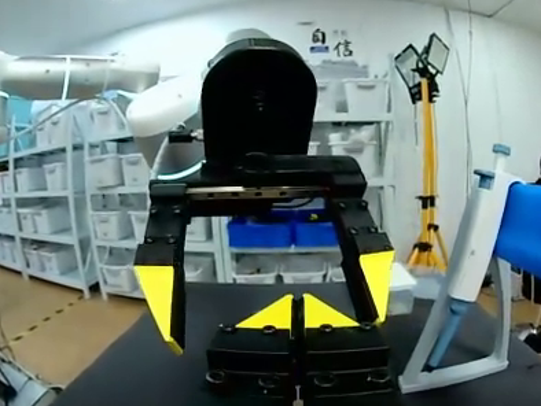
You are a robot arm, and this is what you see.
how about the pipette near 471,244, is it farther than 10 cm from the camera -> Yes
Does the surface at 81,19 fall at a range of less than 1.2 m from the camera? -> No
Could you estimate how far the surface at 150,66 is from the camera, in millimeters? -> 598 mm
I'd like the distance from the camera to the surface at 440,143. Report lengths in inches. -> 82.6 in
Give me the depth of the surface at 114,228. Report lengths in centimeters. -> 202.0 cm
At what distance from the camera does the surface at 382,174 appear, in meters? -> 2.102 m
